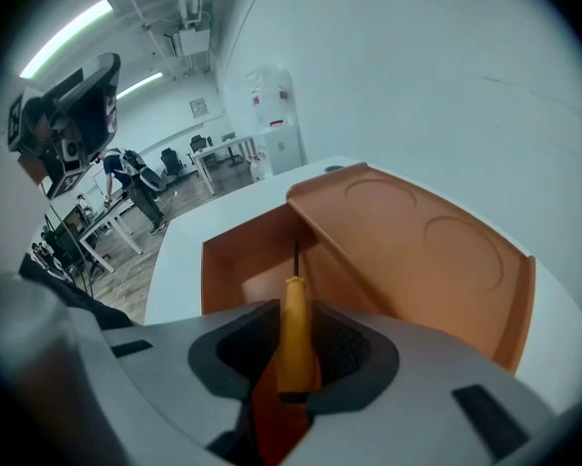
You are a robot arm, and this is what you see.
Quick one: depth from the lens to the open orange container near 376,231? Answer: Roughly 12.6 cm.
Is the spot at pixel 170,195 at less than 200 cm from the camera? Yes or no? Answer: no
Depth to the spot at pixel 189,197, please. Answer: I'd estimate 265.8 cm.
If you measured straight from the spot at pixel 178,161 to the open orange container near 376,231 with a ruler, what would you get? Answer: I'd say 530.1 cm.
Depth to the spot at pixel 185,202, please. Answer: Maybe 254.5 cm.
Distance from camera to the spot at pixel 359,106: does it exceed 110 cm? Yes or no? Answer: no
